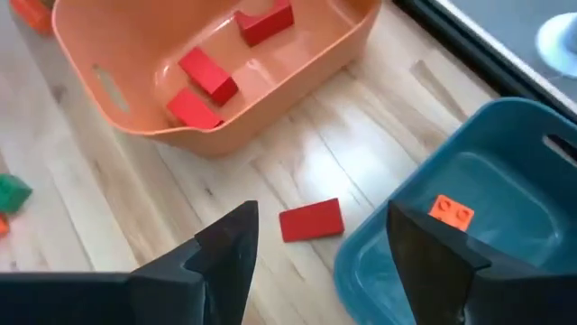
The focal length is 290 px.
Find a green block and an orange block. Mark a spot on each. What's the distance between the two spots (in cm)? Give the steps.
Green block: at (14, 190), depth ≈ 32.3 cm
Orange block: at (449, 211), depth ≈ 24.4 cm
Gap in the image plane ≈ 44.4 cm
Depth gap = 32.3 - 24.4 = 7.9 cm
Straight-line distance = √(gap in the image plane² + depth gap²) = √(44.4² + 7.9²) = 45.1 cm
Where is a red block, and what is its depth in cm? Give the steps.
Pixel: (313, 221)
Opposite edges: (281, 227), (341, 215)
Span in pixels = √((341 - 281)² + (227 - 215)²) = 61 px
True span ≈ 6.1 cm
Depth = focal length × true span / span in pixels = 290 × 6.1 / 61 = 29.0 cm
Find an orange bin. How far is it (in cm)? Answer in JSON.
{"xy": [127, 39], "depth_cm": 31.6}
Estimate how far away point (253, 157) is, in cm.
31.3
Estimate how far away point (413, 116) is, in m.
0.30
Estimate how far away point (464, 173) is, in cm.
27.6
